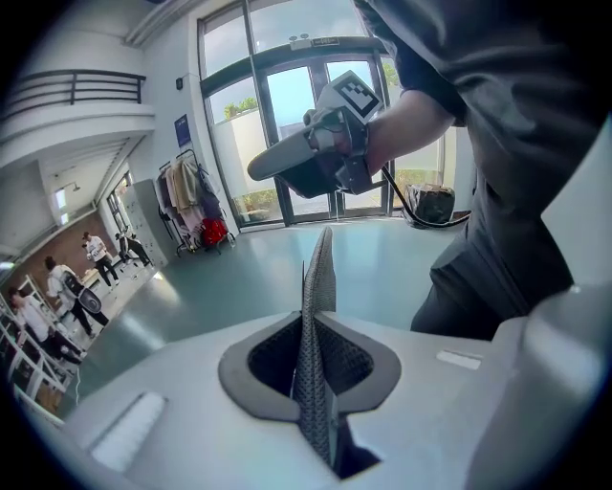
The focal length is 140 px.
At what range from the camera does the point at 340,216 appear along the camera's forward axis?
218.8 centimetres

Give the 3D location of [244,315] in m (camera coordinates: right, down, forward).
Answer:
(-0.486, 0.593, 1.027)

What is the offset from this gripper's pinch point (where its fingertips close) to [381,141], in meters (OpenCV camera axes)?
(0.096, -0.191, 0.052)

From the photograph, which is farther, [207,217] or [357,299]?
[207,217]

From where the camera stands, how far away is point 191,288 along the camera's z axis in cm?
134.4

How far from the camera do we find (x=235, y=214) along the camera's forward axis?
236.2 cm

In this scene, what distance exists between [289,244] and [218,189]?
4.061 feet

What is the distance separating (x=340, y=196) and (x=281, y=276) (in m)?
1.40

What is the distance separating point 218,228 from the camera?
6.302 ft

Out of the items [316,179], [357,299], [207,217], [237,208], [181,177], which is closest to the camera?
[316,179]

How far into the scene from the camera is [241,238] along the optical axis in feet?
7.35

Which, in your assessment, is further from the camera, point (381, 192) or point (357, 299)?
point (381, 192)

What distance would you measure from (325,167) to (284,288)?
1.21 meters

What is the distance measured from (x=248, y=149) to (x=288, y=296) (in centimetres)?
205.2

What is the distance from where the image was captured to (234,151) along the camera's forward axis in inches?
73.07

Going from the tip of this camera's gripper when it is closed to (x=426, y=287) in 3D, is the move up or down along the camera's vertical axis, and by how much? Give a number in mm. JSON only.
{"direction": "down", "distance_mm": 323}

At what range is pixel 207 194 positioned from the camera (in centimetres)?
167.2

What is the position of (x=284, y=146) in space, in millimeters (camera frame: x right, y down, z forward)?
(-22, -101, 138)

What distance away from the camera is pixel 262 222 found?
7.898 feet

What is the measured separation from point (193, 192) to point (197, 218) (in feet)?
1.37

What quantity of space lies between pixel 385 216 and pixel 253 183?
210.1 centimetres

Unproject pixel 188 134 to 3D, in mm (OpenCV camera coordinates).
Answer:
(-1678, -1543, 1445)

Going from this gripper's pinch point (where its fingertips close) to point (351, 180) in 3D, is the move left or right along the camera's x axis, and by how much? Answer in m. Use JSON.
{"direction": "right", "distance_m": 0.052}

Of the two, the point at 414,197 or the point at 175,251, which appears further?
the point at 175,251

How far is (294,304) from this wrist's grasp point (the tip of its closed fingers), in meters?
1.07

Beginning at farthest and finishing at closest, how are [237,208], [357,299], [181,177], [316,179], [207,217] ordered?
[237,208], [207,217], [181,177], [357,299], [316,179]

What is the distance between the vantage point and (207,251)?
6.737ft
